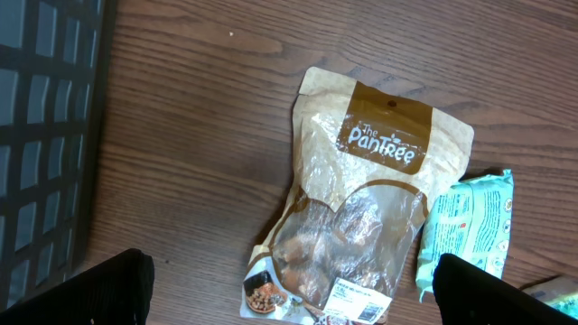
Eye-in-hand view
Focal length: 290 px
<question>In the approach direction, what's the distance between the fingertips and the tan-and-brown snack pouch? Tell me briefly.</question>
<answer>About 5.6 inches.</answer>
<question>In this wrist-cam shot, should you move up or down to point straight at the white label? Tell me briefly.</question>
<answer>Down from the camera's view.</answer>
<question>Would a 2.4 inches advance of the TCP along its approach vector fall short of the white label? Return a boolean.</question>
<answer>True</answer>
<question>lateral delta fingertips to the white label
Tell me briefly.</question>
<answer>Something like 2.3 inches right.</answer>
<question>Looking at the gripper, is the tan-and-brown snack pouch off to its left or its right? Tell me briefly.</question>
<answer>Right, no doubt.</answer>
